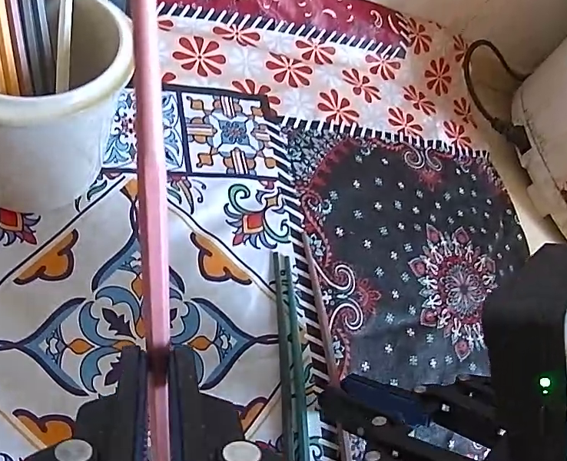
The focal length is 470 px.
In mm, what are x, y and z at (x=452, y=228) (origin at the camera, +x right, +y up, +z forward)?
(141, 2, 373)

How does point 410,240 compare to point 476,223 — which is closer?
point 410,240

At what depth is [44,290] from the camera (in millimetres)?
211

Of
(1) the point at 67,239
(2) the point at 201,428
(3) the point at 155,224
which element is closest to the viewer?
(2) the point at 201,428

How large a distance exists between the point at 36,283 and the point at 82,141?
77 mm

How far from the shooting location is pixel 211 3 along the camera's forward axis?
34.4 centimetres

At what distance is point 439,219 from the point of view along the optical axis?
14.56 inches

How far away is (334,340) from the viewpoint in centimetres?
27.5

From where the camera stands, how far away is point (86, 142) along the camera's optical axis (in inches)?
7.84

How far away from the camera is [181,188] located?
0.905 ft

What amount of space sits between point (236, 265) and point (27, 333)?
0.397 feet

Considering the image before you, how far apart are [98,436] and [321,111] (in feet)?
1.035

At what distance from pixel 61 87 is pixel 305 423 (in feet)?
0.706

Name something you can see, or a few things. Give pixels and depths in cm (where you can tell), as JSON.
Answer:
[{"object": "white cup", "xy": [29, 109], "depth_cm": 15.5}, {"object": "pink chopstick", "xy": [144, 117]}]

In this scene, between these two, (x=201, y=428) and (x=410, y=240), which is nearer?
(x=201, y=428)

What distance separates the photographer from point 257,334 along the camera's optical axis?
0.256m

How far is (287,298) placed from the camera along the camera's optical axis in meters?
0.271

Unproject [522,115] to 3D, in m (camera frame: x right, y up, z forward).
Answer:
(0.268, 0.122, 0.461)
